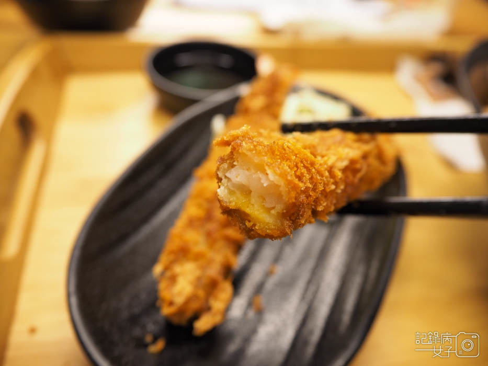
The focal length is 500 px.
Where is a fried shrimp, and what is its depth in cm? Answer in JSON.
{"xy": [212, 229], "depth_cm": 23.6}
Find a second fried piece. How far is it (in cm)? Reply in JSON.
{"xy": [297, 175], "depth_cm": 15.4}
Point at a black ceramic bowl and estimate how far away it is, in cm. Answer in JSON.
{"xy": [197, 71], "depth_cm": 34.9}
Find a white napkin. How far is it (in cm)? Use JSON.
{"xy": [450, 107], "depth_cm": 35.4}
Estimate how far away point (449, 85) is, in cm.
38.0
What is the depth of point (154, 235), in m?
0.24
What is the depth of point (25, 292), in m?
0.22
